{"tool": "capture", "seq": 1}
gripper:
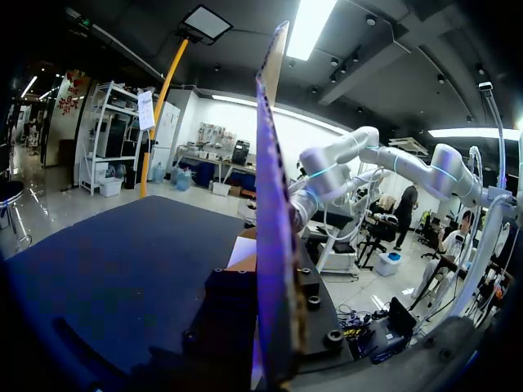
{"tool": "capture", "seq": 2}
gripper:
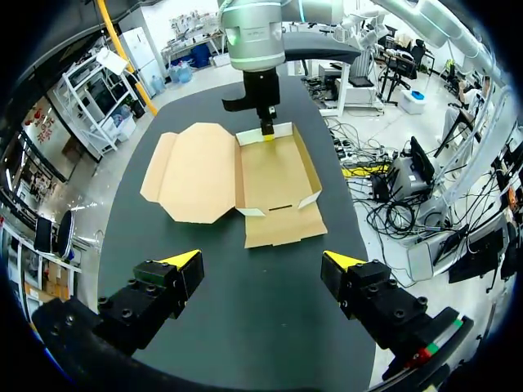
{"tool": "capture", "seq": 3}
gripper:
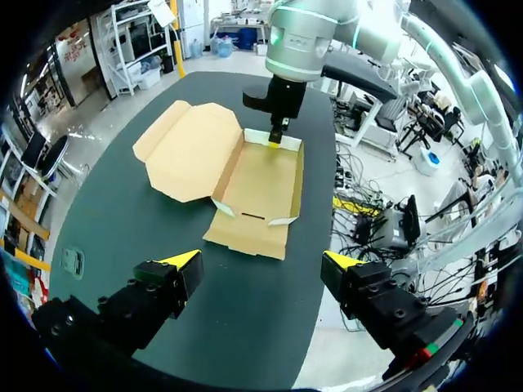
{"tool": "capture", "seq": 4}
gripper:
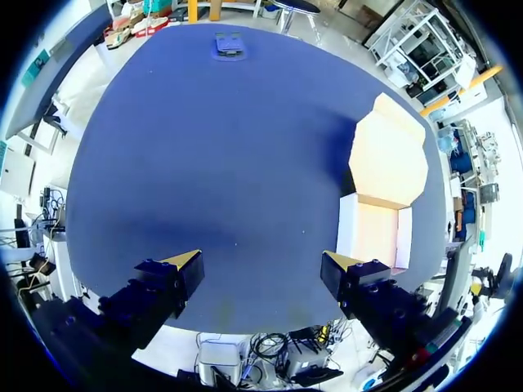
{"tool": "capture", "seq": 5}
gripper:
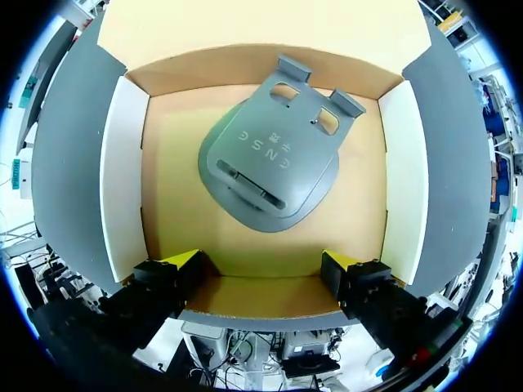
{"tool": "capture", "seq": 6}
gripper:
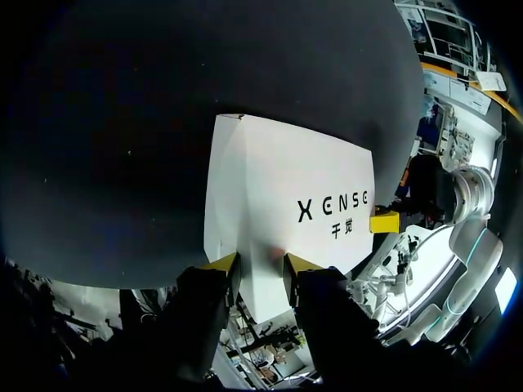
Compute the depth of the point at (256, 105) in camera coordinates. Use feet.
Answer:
0.4
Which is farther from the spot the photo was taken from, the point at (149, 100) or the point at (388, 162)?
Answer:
point at (388, 162)
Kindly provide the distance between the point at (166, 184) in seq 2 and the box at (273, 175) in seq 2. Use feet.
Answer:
0.7
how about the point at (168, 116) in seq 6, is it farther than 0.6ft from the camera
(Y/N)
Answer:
N
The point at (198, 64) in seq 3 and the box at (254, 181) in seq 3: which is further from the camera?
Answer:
point at (198, 64) in seq 3
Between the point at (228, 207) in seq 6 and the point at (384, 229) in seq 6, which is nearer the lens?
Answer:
point at (228, 207) in seq 6
